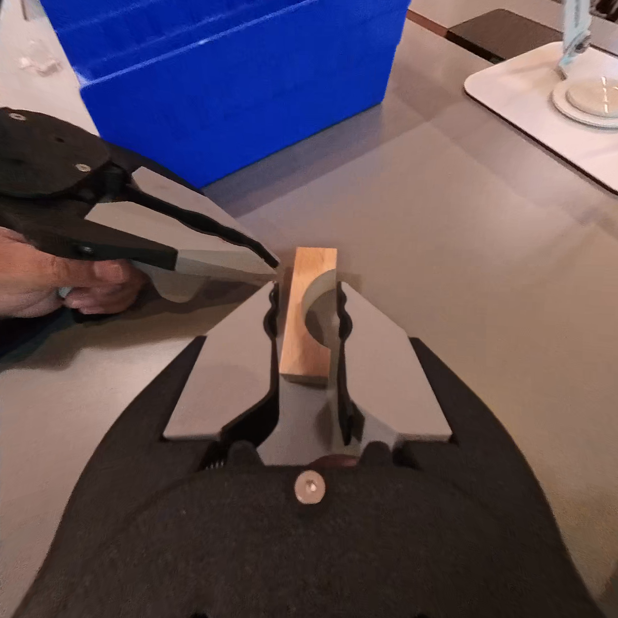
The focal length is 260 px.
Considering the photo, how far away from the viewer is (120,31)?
0.921 ft

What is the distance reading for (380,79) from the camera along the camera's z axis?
271 mm

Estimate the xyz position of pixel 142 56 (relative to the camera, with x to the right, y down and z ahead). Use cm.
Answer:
(-19.4, -29.4, 30.2)

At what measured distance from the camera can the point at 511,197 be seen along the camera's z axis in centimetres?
22.8

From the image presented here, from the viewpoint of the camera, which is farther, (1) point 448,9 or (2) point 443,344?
(1) point 448,9

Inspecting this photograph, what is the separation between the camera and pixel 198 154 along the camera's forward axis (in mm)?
232

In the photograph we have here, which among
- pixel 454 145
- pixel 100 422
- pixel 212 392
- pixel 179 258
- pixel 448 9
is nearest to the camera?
pixel 212 392

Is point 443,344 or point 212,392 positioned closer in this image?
point 212,392

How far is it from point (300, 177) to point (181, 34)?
9.55 inches

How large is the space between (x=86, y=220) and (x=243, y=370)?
0.363 ft

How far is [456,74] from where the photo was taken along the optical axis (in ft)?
1.022

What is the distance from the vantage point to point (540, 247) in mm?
205

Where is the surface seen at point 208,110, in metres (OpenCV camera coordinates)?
(-0.081, -0.158, 0.207)

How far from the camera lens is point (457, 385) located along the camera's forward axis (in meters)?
0.076

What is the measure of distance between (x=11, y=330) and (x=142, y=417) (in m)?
0.231

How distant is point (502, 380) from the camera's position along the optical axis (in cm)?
16.7
